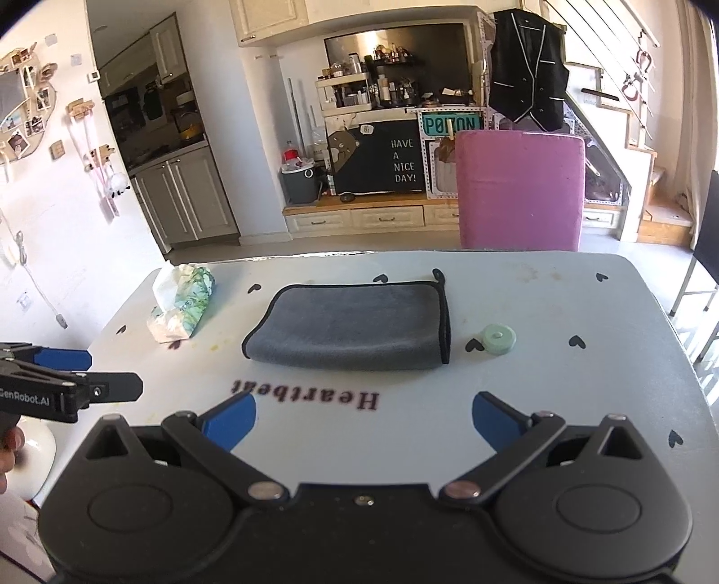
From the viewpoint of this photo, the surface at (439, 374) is 0.42 metres away.
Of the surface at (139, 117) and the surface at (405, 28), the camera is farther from the surface at (139, 117).
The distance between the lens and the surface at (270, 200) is 2.20 metres.
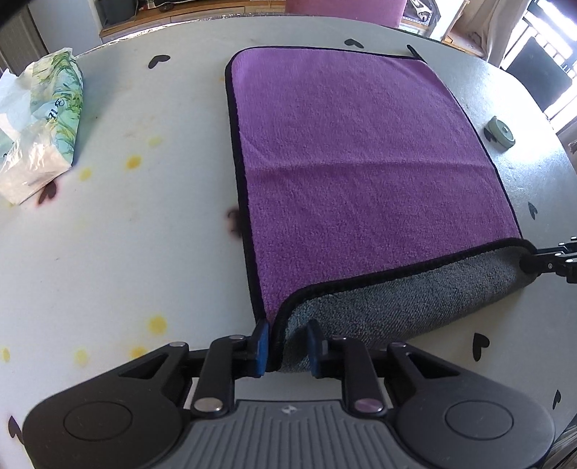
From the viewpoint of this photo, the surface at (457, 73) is 0.33 metres away.
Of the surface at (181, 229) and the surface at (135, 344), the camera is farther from the surface at (181, 229).
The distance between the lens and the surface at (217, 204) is 0.19 metres.
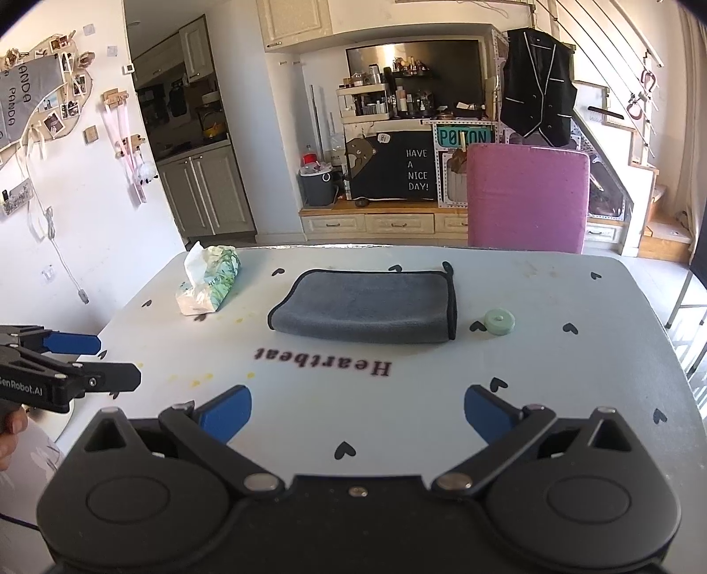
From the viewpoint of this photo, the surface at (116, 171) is 0.94 metres away.
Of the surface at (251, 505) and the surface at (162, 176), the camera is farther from the surface at (162, 176).
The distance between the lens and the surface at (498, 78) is 1.42 metres.
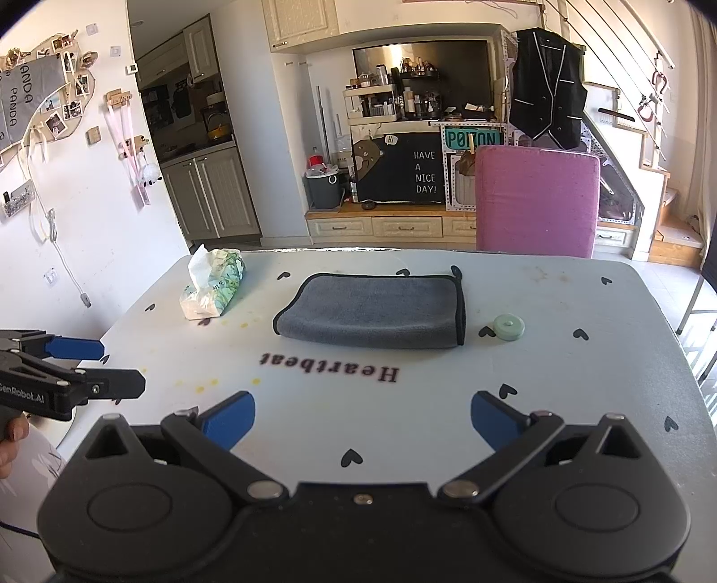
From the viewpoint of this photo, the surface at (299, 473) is 0.35 metres away.
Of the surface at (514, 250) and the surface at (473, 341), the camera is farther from the surface at (514, 250).
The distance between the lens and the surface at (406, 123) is 1.82 metres.
